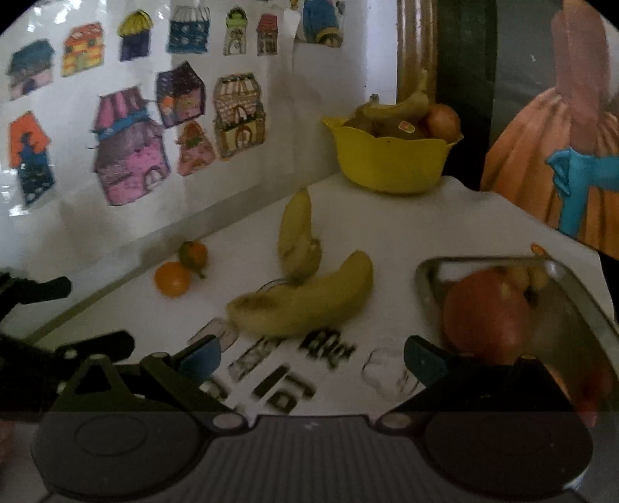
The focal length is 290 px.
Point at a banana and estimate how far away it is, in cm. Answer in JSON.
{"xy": [286, 310], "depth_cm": 19.6}
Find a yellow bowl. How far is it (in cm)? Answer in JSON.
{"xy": [383, 165], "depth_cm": 36.8}
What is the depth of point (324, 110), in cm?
42.3
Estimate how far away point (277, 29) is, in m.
0.28
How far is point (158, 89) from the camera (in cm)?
20.9
